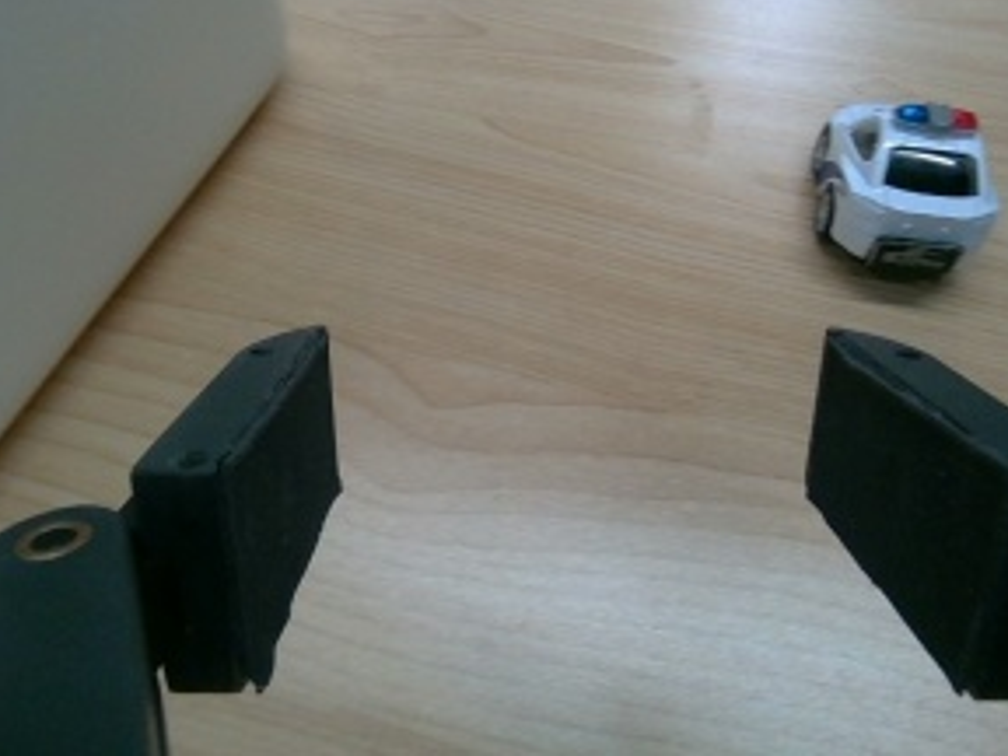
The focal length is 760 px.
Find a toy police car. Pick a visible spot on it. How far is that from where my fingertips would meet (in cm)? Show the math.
Where the fingertips would meet: pixel (565, 393), depth ≈ 11.2 cm
Toy police car: pixel (908, 197), depth ≈ 19.7 cm
Ahead = object depth - fingertip depth = 19.7 - 11.2 = 8.5 cm
Right of the fingertips ≈ 9.6 cm
Down from the fingertips ≈ -4.5 cm
Straight-line distance = sqrt(ahead^2 + right^2 + down^2) = sqrt(8.5^2 + 9.6^2 + (-4.5)^2) = 13.6 cm
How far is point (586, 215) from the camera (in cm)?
23.3
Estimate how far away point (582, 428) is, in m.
0.190
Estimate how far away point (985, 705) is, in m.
0.152
